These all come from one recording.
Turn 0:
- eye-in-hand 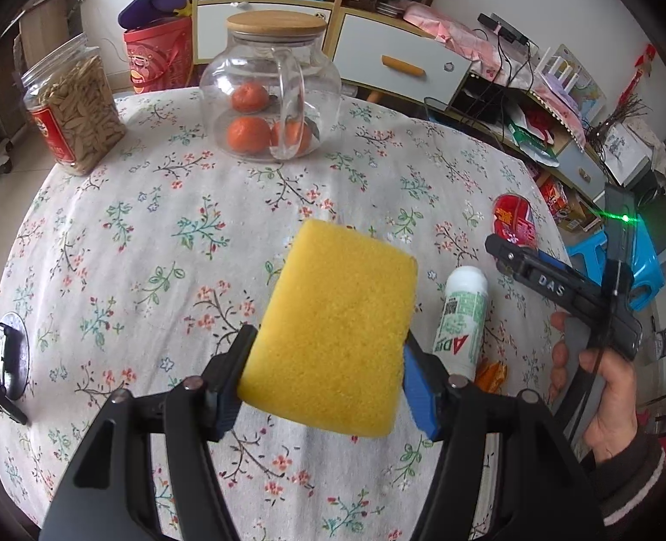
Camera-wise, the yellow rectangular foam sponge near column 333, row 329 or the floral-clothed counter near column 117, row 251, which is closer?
The yellow rectangular foam sponge

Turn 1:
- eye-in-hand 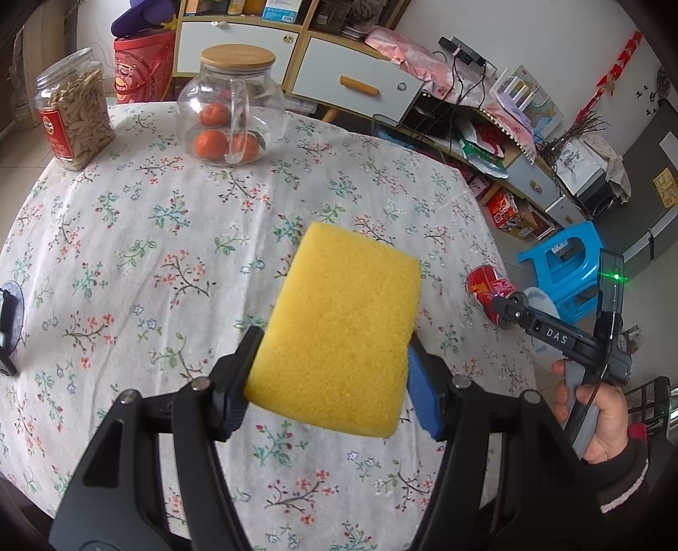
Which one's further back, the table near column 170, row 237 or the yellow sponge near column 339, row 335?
The table

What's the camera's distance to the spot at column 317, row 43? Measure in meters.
0.522 m

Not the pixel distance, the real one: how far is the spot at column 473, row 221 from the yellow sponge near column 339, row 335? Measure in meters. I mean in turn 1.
0.412 m

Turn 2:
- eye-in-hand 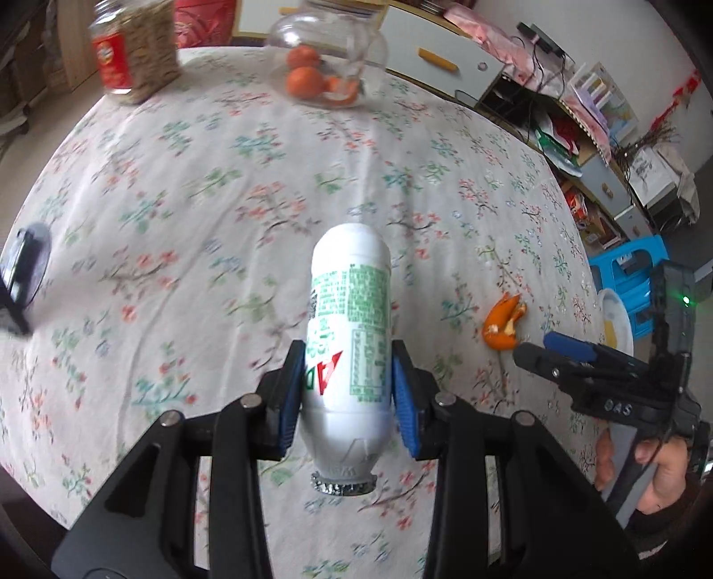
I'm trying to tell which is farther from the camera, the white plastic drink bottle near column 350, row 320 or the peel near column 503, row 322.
The peel

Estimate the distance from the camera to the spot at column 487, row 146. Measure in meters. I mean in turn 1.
0.849 m

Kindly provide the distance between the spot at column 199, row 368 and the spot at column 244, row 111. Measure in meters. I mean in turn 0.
0.189 m

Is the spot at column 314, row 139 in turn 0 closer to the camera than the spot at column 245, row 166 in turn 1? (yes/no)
Yes

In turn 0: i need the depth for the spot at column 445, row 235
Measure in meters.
0.239 m

